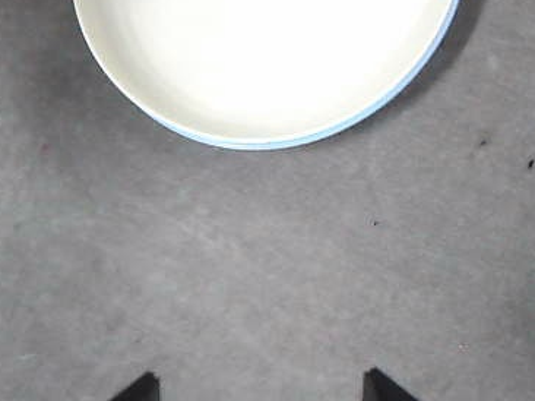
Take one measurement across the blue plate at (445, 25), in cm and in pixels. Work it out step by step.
True span ≈ 19.8 cm
Edges: (78, 18), (453, 18)
Span in the image = 453 − 78 = 375 px
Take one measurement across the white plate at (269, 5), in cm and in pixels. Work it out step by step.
True span ≈ 19.7 cm
Edges: (78, 18), (452, 18)
Span in the image = 452 − 78 = 374 px
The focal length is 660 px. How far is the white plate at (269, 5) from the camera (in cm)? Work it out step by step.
Distance = focal length × true span ÷ span in the image = 660 × 19.7 ÷ 374 = 34.8 cm
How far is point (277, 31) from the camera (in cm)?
35.6
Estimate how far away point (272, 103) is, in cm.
34.5
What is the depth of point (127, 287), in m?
0.354
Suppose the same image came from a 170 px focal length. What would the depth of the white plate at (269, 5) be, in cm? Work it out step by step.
Distance = focal length × true span ÷ span in the image = 170 × 19.7 ÷ 374 = 9.0 cm
